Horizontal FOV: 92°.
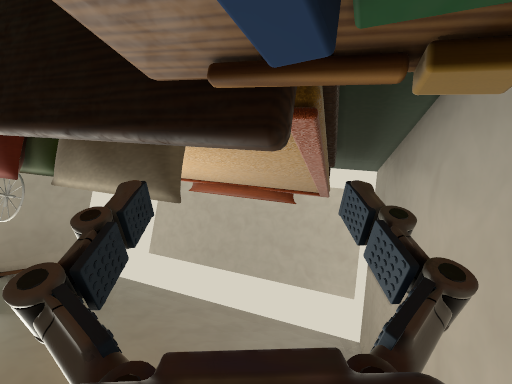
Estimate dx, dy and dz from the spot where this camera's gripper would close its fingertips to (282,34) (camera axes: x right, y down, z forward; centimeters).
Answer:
(2.2, -10.8, 2.6)

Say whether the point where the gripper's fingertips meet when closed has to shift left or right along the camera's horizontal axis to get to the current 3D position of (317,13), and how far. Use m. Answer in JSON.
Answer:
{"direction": "right", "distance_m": 0.041}

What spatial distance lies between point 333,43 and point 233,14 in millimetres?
71

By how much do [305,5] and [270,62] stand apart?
0.059 meters

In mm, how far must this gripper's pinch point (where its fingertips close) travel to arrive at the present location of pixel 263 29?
113

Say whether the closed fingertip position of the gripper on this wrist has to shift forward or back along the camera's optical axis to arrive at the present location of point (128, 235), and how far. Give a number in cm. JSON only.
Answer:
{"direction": "back", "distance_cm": 2.5}

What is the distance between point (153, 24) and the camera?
25.4cm

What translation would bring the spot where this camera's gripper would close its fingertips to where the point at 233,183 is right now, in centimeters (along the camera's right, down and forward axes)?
(-30.0, -11.8, 323.6)

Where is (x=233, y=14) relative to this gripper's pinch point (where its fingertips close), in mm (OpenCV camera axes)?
(-9, -113, 15)

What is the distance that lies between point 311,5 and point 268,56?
54mm

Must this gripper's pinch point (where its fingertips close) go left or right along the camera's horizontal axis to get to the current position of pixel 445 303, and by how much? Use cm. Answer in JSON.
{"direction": "right", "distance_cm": 6.6}

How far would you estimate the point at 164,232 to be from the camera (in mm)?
7938

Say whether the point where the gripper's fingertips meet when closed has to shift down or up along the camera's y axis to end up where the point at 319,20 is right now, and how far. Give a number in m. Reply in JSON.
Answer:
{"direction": "up", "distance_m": 0.108}

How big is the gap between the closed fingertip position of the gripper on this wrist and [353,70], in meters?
0.195

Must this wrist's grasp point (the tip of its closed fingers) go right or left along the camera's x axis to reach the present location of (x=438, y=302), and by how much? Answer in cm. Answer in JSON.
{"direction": "right", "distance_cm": 6.1}

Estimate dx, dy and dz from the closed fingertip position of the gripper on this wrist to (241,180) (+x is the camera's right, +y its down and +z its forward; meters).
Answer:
(-0.165, -0.138, 2.781)

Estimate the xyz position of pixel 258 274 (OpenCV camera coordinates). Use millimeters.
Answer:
(69, 2279, 6882)

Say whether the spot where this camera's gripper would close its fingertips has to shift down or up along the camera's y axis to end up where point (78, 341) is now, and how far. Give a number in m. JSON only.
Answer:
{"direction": "down", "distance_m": 0.034}

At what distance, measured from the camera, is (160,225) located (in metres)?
8.014

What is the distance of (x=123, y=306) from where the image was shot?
12.893 feet
